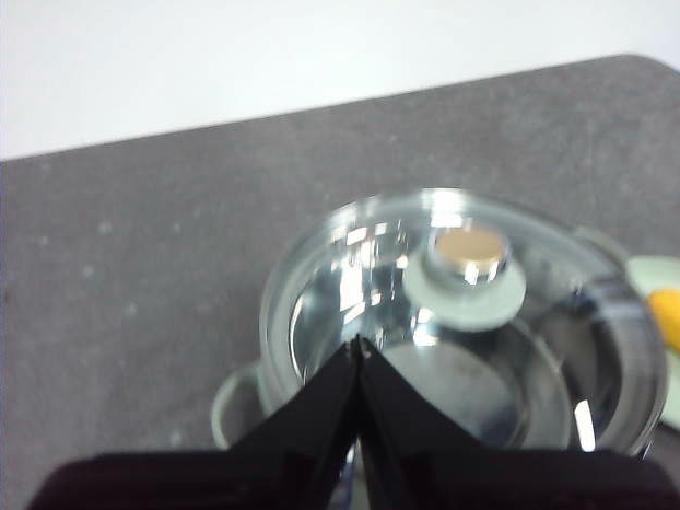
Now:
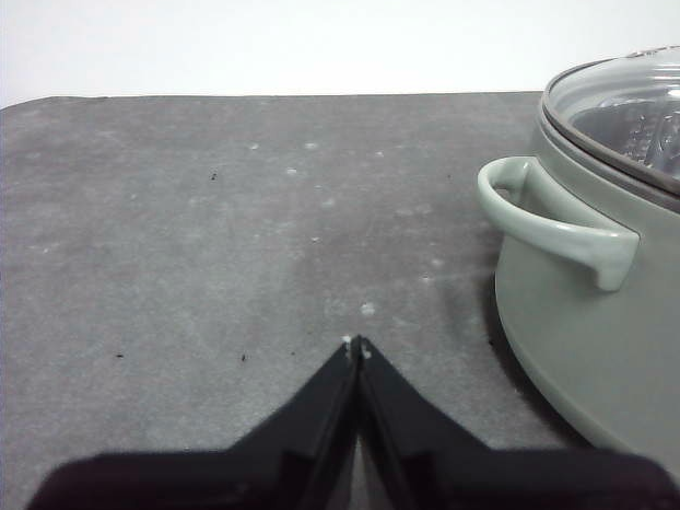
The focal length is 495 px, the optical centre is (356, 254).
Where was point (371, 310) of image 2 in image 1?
[180, 439]
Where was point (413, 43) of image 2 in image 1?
[192, 79]
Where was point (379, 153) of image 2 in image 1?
[177, 226]
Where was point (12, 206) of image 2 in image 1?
out of view
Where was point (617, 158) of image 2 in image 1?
hidden
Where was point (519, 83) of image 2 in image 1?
[305, 100]
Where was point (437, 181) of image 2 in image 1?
[233, 257]
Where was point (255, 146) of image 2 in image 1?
[44, 239]
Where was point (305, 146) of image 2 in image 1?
[99, 229]
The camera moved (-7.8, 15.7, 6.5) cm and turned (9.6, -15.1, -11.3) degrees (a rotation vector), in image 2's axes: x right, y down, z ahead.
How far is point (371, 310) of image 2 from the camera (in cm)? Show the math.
Same point in image 1: (180, 439)
Lens distortion: small
Without the rotation = (180, 439) rotated by (-9.6, 15.1, 11.3) degrees = (269, 497)
Shift in y = 497 - 310 = 187 px
Pixels from centre = 497 - 254 = 243 px
Depth = (focal length * move down - pixels from centre * move ahead) / shift = (495 * 15.7 - 243 * 6.5) / 187 = (7771.5 - 1579.5) / 187 = 6192 / 187 = 33.1 cm
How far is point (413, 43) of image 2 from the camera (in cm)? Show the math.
Same point in image 1: (192, 79)
Lens distortion: small
Without the rotation = (192, 79) rotated by (-9.6, 15.1, 11.3) degrees = (358, 159)
Shift in y = 159 - 43 = 116 px
Pixels from centre = 159 - 254 = -95 px
Depth = (focal length * move down - pixels from centre * move ahead) / shift = (495 * 15.7 - (-95) * 6.5) / 116 = (7771.5 - (-617.5)) / 116 = 8389 / 116 = 72.3 cm
